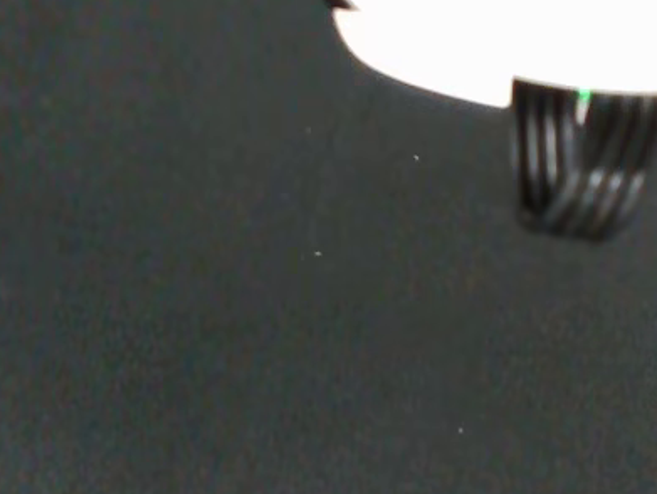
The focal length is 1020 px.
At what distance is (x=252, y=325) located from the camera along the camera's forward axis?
201 millimetres

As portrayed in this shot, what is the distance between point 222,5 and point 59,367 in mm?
80

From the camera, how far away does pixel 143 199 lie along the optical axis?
20.7 cm

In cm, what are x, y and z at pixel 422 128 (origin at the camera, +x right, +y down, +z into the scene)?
(1.9, -2.4, 20.9)

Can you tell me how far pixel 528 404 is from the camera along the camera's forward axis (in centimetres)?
19.6

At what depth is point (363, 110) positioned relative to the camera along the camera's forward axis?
21.0 centimetres

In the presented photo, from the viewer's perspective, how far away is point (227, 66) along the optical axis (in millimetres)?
213

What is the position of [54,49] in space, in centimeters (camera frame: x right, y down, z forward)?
(-5.5, -4.0, 21.5)

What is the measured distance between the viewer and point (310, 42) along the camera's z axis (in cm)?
21.3

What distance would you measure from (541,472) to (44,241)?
10.7 centimetres

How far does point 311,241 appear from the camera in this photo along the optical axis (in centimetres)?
20.4

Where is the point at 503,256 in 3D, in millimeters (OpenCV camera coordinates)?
(35, 2, 202)

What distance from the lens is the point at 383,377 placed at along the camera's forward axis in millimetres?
198

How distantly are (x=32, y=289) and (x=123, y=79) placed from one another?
4.6 cm

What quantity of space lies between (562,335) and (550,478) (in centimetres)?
2.8

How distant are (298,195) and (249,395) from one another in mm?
41

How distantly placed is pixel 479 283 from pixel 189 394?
0.199 feet

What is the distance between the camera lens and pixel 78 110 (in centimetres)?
21.2
